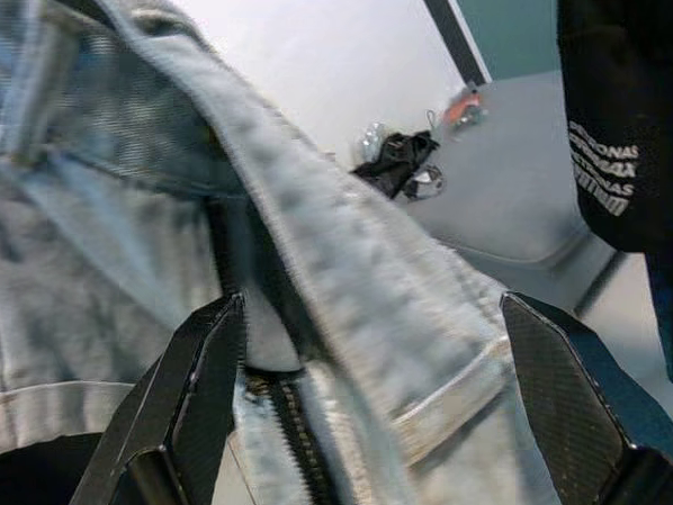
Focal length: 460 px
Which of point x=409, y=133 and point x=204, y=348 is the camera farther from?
Point x=409, y=133
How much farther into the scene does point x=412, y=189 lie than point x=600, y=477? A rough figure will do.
About 88 centimeters
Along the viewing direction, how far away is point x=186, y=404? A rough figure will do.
About 8 centimeters
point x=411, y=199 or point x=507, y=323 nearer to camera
Point x=507, y=323
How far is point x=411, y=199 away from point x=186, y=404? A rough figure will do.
About 90 centimeters
